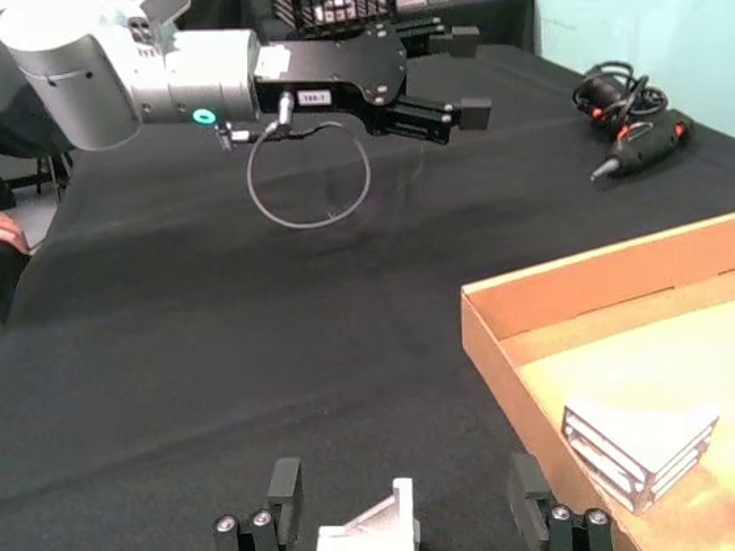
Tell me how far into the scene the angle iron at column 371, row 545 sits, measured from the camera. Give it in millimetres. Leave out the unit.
192

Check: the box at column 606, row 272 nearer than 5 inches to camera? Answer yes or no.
no

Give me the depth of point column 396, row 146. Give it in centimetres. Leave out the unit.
51.5

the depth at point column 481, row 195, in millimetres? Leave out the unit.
420

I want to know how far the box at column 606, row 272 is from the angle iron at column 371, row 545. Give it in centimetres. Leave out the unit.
18.7

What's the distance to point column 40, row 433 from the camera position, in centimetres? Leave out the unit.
27.0

